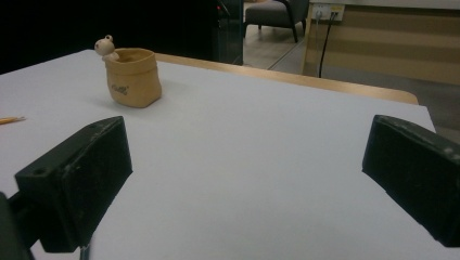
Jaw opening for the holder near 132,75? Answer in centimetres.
I'd estimate 7.9 centimetres.
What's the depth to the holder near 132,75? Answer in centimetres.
35.0 centimetres, roughly.
